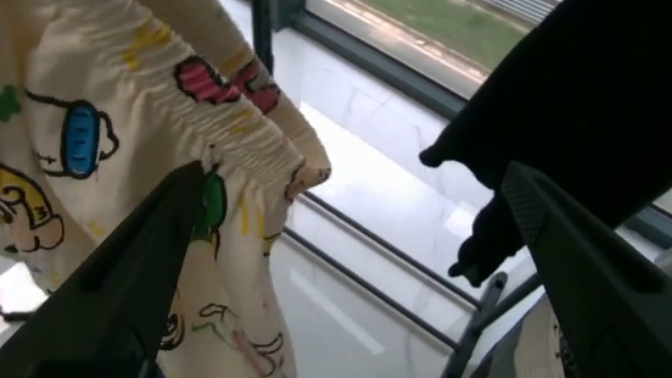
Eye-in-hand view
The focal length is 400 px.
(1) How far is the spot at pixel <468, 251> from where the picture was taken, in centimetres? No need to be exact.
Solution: Roughly 77 cm
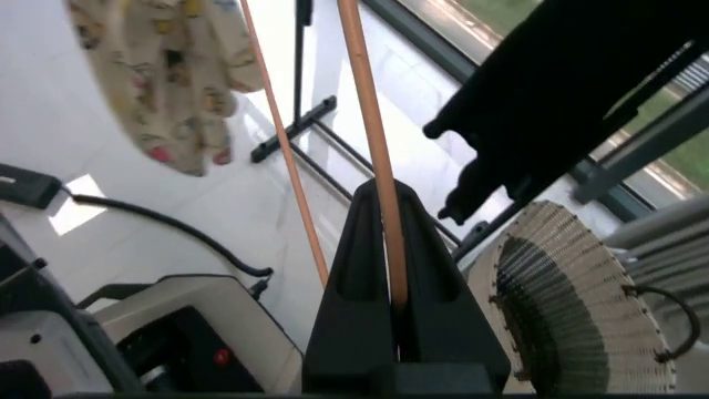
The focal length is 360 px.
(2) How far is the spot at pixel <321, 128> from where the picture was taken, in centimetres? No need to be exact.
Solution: Roughly 137 cm
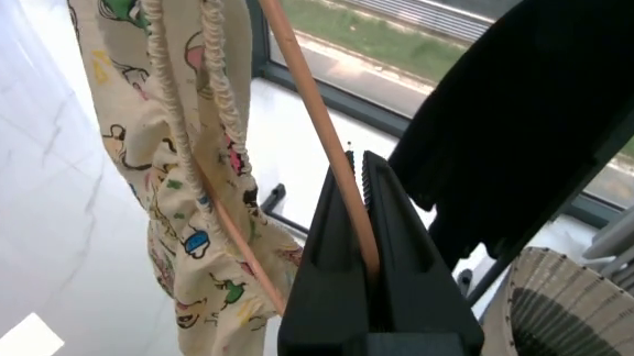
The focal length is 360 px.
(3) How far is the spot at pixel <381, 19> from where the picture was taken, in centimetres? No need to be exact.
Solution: Roughly 141 cm
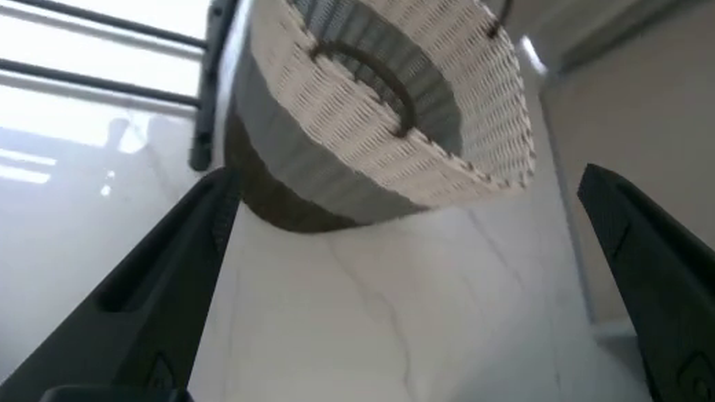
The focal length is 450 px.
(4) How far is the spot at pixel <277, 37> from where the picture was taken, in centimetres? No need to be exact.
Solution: Roughly 57 cm
